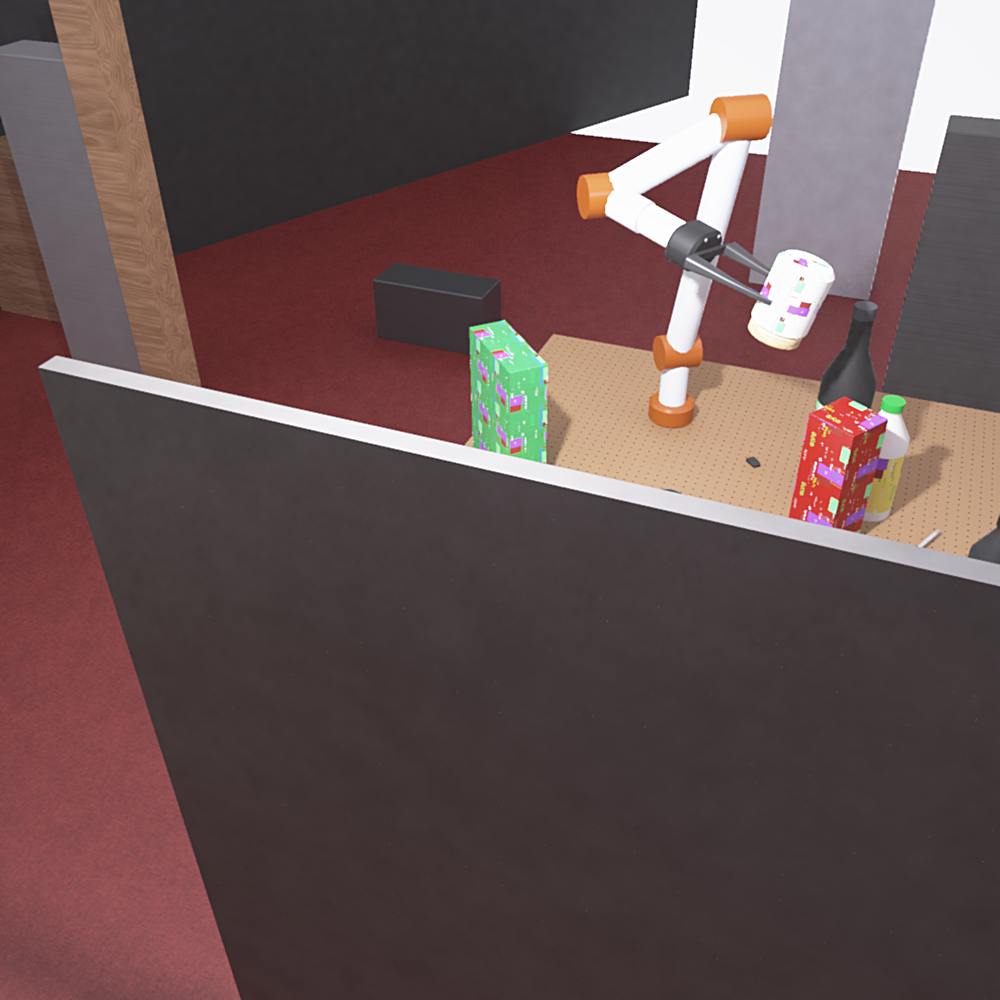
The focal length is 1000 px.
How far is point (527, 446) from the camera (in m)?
1.486
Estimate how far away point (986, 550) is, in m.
1.184
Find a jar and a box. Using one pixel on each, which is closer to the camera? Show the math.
Jar: at (791, 299), depth ≈ 121.8 cm
Box: at (507, 393), depth ≈ 142.9 cm
Depths: 121.8 < 142.9
Answer: jar
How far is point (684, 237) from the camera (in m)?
1.283
